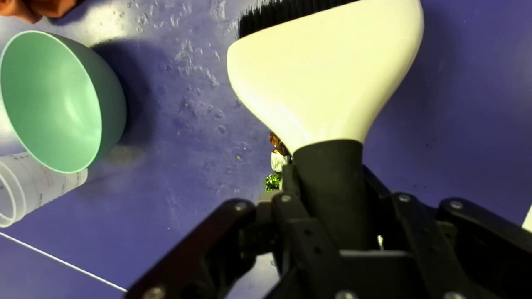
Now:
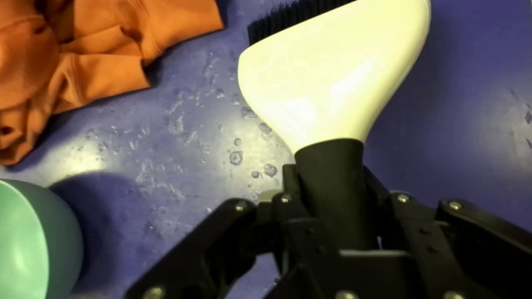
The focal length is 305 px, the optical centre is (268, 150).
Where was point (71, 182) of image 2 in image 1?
[113, 47]
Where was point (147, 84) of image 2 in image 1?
out of view
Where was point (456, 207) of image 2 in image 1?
on the gripper
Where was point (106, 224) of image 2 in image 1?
[146, 93]
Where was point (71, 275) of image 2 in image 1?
[117, 131]
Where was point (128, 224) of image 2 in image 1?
[165, 97]
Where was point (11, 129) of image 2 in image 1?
out of view
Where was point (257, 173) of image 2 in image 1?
hidden
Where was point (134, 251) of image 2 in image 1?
[170, 121]
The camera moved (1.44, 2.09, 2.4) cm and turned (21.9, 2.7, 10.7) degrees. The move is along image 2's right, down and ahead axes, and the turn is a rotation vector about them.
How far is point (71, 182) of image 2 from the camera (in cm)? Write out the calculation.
Same point in image 1: (113, 47)
Lens distortion: small
Without the rotation = (113, 47) rotated by (-21.9, -2.7, -10.7) degrees = (95, 197)
Disparity in x = 95 − 71 = 24 px
Pixels from centre = 95 − 268 = -173 px
Depth = (focal length × move right − pixels from centre × move ahead) / disparity = (305 × 1.44 − (-173) × 2.4) / 24 = (439.2 − (-415.2)) / 24 = 854.4 / 24 = 35.6 cm
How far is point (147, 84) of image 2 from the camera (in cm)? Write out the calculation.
Same point in image 1: out of view, so can't triangulate
Estimated depth ≈ 32.0 cm
